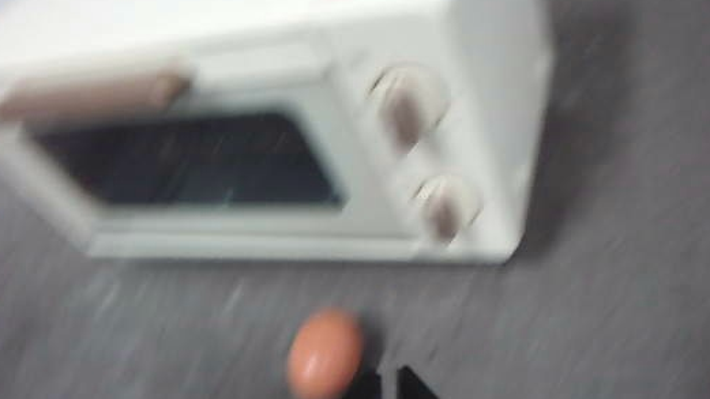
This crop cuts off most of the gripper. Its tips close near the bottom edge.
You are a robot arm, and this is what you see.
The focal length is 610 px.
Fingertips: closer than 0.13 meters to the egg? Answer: no
